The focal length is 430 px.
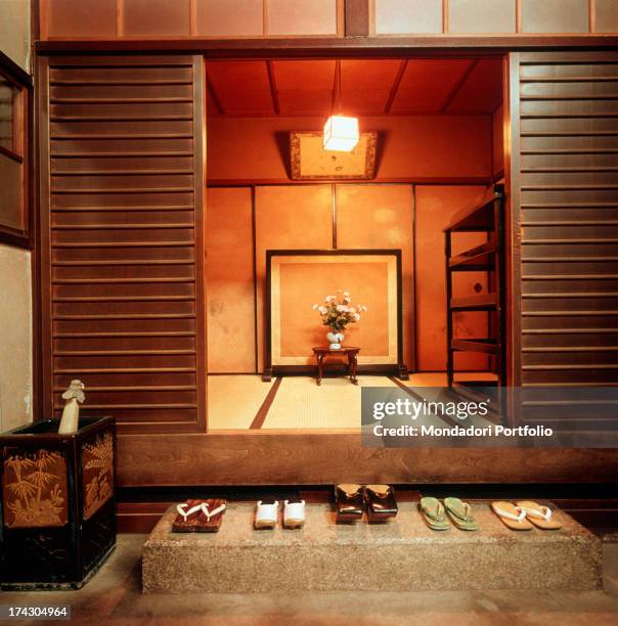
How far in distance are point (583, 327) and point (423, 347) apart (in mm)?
2747

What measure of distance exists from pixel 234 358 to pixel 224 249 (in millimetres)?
1342

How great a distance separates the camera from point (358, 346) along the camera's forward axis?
197 inches

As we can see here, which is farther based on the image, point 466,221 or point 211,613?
point 466,221

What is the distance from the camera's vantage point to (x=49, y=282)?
8.00ft

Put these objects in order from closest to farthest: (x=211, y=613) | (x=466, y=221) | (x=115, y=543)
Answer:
(x=211, y=613) < (x=115, y=543) < (x=466, y=221)

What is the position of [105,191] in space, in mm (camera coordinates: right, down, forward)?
(-1159, -692, 2447)

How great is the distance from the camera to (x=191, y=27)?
242cm

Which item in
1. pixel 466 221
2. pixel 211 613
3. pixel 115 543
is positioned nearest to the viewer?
pixel 211 613

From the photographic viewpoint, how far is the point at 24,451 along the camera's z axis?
1921mm

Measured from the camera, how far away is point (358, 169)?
16.7ft

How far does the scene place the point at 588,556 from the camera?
6.41 ft

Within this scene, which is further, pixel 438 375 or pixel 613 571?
pixel 438 375

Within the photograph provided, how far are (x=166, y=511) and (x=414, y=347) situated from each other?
3.63 m

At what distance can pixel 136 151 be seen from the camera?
245cm

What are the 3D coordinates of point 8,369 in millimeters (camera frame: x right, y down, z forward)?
(-1577, 298, 2252)

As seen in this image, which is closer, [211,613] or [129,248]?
[211,613]

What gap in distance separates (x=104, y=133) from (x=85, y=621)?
7.90ft

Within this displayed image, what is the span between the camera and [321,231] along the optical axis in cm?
520

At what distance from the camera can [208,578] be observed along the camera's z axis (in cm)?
194

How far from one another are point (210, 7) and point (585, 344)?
2.86m

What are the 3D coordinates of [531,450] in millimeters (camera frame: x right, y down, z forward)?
(1229, 760, 2369)

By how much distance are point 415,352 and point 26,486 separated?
4.14 metres
